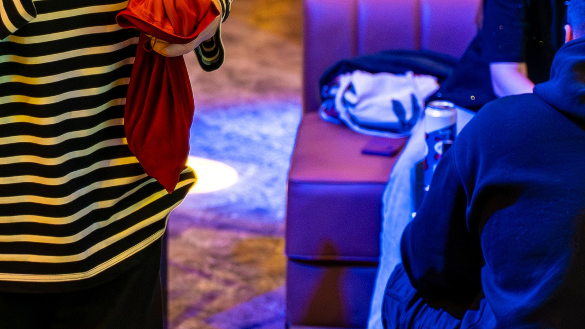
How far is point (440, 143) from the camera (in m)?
5.167
